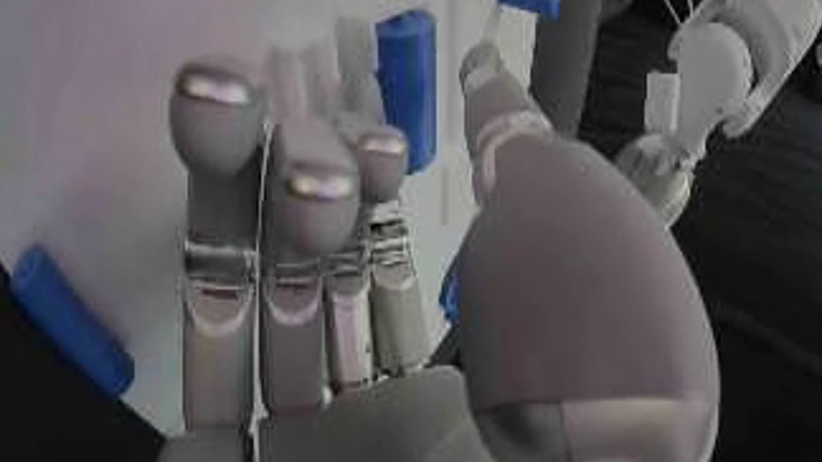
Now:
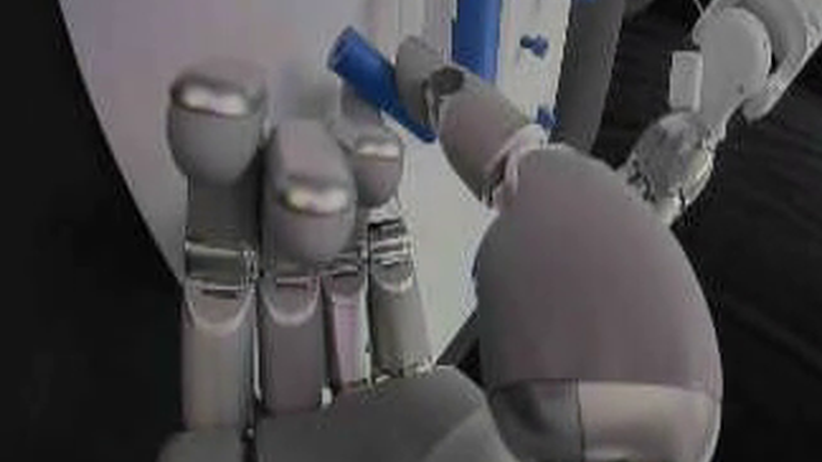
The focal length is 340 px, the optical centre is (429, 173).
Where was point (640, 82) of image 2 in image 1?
[620, 84]
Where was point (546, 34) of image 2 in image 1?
[507, 56]
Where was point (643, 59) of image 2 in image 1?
[622, 62]
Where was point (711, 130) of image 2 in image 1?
[689, 151]
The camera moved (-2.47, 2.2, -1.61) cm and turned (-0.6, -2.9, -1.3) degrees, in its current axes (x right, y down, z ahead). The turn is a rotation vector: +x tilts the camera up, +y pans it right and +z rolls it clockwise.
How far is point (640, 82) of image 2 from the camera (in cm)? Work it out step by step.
Match in image 1: (620, 84)
Lens distortion: too large to triangulate
Estimated depth ≈ 149.2 cm
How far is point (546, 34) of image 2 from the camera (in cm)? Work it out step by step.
Match in image 1: (507, 56)
Lens distortion: too large to triangulate
Estimated depth ≈ 30.0 cm
